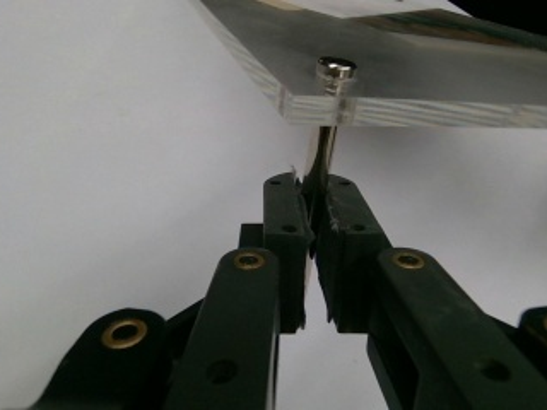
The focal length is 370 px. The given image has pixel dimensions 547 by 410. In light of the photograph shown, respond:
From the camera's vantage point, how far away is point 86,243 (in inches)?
6.57

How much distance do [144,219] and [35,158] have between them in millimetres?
64

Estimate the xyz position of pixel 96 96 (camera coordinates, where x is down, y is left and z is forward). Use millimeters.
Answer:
(-64, 104, 220)

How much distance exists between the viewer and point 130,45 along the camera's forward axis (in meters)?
0.254

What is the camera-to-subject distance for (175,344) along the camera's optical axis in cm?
6.2

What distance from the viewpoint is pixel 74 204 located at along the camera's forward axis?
6.95 inches

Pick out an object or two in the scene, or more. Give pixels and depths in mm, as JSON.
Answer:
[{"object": "pin", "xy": [323, 154], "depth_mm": 93}]

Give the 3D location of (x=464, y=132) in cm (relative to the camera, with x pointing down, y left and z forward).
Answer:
(-5.7, -15.0, 28.8)

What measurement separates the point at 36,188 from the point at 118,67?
102 millimetres

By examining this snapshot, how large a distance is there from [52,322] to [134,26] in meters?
0.213

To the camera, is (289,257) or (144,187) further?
(144,187)

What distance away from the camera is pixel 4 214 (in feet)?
0.545

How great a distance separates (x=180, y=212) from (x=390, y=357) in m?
0.138

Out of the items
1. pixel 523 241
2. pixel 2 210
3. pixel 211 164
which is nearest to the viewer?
pixel 2 210

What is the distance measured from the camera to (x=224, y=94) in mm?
247

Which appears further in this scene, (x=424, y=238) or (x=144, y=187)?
(x=424, y=238)

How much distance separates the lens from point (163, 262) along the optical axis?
0.170 metres

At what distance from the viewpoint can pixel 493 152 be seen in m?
0.280
